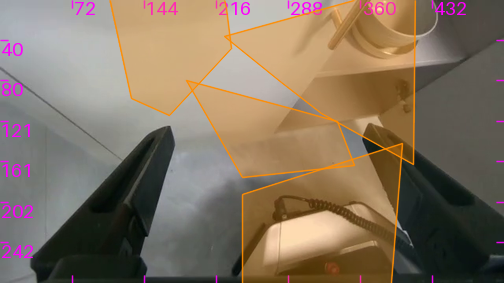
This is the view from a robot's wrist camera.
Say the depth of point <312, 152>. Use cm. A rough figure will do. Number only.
85
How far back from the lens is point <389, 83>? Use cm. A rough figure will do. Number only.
75
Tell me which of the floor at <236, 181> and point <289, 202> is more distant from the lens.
floor at <236, 181>
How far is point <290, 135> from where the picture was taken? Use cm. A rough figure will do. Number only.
85
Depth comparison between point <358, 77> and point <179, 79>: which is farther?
point <358, 77>
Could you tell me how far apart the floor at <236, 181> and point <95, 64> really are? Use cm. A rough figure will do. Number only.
56
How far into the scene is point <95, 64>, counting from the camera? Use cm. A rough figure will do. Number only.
26
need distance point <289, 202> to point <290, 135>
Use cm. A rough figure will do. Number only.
31
